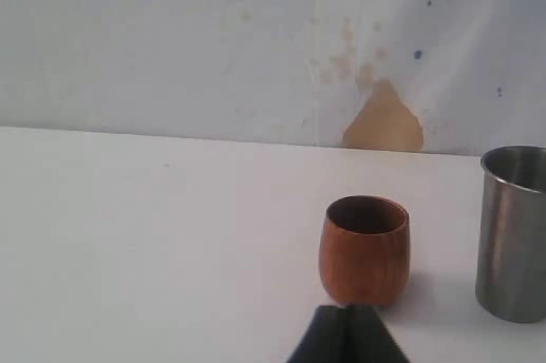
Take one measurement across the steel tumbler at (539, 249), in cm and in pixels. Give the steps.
True size ≈ 13.4 cm
Opposite edges: (537, 322), (544, 148)
Size in the image = √((544 - 537)² + (322 - 148)²) = 174 px
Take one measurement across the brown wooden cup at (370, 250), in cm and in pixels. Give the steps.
True size ≈ 6.8 cm
Opposite edges: (320, 249), (409, 252)
Size in the image = √((409 - 320)² + (252 - 249)²) = 89 px
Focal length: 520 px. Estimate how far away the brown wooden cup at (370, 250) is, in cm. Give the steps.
Depth = focal length × true size / size in the image = 520 × 6.8 / 89 = 39.7 cm
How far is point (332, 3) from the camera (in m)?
0.630
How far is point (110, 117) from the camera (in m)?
0.725
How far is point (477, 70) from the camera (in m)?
0.658
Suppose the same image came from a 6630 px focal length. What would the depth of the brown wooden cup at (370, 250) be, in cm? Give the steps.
Depth = focal length × true size / size in the image = 6630 × 6.8 / 89 = 506.6 cm
